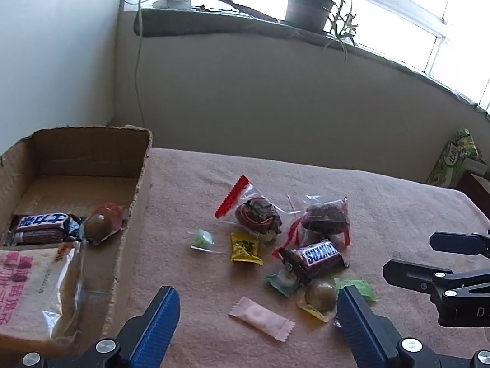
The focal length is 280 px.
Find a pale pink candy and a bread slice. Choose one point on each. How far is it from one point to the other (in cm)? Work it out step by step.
Pale pink candy: at (253, 313), depth ≈ 20.7 cm
Bread slice: at (32, 319), depth ≈ 11.7 cm
Gap across the image ≈ 13.2 cm
Depth gap = 20.7 − 11.7 = 9.0 cm
Straight-line distance = √(gap across the image² + depth gap²) = √(13.2² + 9.0²) = 16.0 cm
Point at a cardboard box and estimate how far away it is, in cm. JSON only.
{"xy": [64, 168], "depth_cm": 27.4}
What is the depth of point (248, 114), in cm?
75.4
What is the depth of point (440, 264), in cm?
30.1
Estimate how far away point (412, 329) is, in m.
0.220
